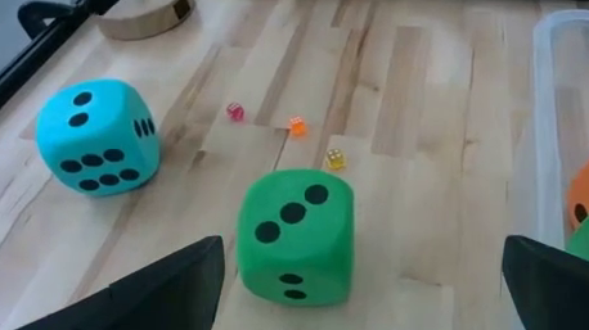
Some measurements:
Q: How far ahead, along the approach direction, is the bright green soft die at [295, 224] from the gripper fingers?
A: The bright green soft die at [295, 224] is 6.1 inches ahead.
Q: sideways move needed to align with the bright green soft die at [295, 224]?
A: My estimate is 1.3 inches left.
